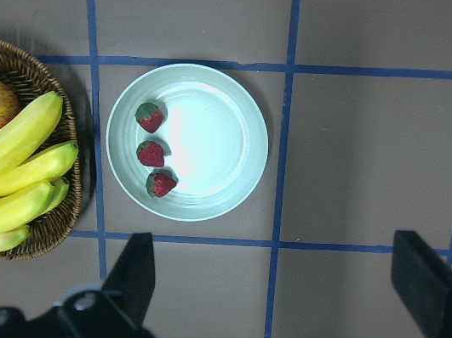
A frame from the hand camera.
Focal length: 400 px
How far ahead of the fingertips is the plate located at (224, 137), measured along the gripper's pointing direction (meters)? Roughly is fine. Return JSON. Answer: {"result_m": 0.34}
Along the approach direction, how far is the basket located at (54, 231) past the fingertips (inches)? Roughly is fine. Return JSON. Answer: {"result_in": 13}
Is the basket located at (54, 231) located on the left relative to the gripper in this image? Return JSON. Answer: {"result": true}
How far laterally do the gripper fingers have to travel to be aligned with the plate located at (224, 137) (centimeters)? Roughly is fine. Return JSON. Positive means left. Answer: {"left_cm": 4}
